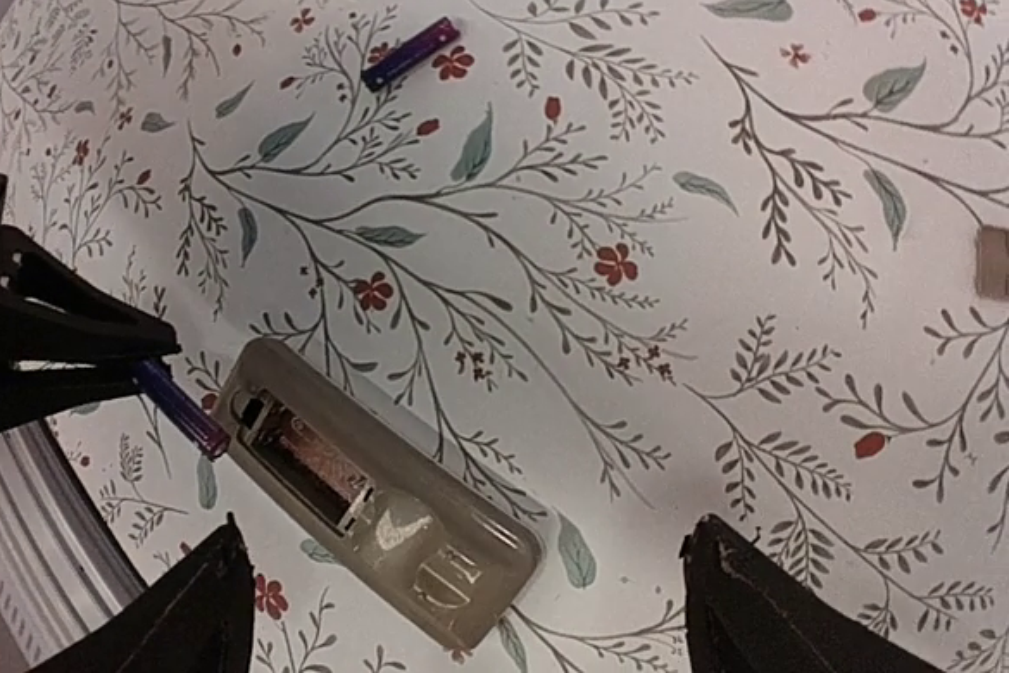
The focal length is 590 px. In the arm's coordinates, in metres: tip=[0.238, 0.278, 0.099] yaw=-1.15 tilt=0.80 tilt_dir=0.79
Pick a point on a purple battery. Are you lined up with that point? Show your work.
Purple battery: at (440, 33)
Going straight down, the gripper lands at: (566, 494)
Offset right in the picture ≈ -0.035 m
Offset up in the picture ≈ 0.174 m
Picture right, in the arm's axes = (cos(yaw), sin(yaw)) = (cos(-1.15), sin(-1.15)) = (0.408, -0.913)
Picture up, in the arm's axes = (-sin(yaw), cos(yaw)) = (0.913, 0.408)
Move = offset right × picture right + offset up × picture up = -0.035 × (0.408, -0.913) + 0.174 × (0.913, 0.408) = (0.145, 0.103) m
New position = tip + move = (0.238, 0.278) + (0.145, 0.103) = (0.383, 0.381) m
Length of the move = √(0.145² + 0.103²) = 0.178 m
Lined up (within 0.02 m)? 0.178 ≥ 0.02, so no
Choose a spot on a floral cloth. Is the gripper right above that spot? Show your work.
Floral cloth: at (647, 240)
Going straight down, the gripper lands at: (566, 494)
Offset right in the picture ≈ 0.032 m
Offset up in the picture ≈ 0.080 m
Picture right, in the arm's axes = (cos(yaw), sin(yaw)) = (cos(-1.15), sin(-1.15)) = (0.408, -0.913)
Picture up, in the arm's axes = (-sin(yaw), cos(yaw)) = (0.913, 0.408)
Move = offset right × picture right + offset up × picture up = 0.032 × (0.408, -0.913) + 0.080 × (0.913, 0.408) = (0.086, 0.003) m
New position = tip + move = (0.238, 0.278) + (0.086, 0.003) = (0.324, 0.281) m
Length of the move = √(0.086² + 0.003²) = 0.086 m
Lined up (within 0.02 m)? 0.086 ≥ 0.02, so no
